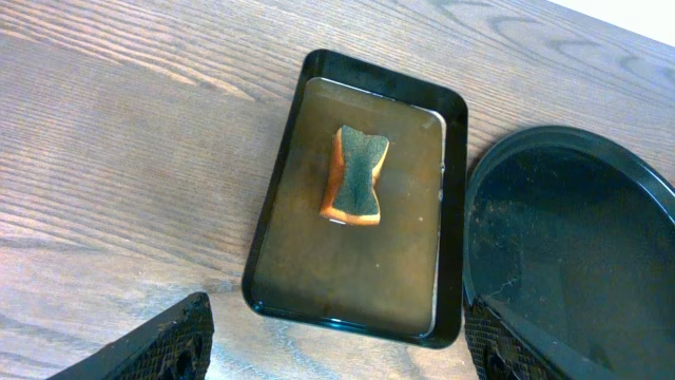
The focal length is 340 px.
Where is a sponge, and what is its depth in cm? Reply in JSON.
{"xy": [350, 206], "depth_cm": 31.5}
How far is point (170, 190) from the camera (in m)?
0.311
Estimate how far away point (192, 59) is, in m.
0.365
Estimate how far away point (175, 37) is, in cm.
37.1
